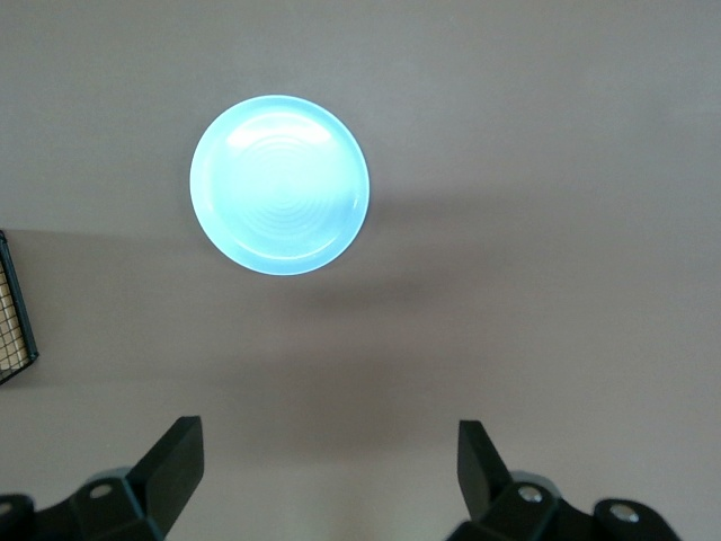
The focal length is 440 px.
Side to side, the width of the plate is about 18.8 centimeters.
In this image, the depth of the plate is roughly 47.0 centimeters.
